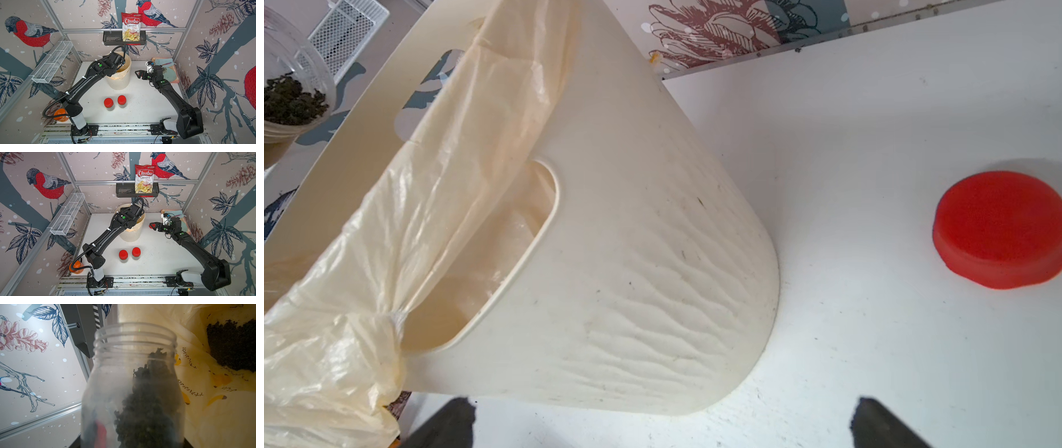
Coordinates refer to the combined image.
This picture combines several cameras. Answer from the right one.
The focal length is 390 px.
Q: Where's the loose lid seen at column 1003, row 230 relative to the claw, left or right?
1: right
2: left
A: 1
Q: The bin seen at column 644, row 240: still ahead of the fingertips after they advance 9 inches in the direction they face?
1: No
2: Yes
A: 1
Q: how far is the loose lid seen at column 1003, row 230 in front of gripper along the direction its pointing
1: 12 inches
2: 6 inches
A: 2
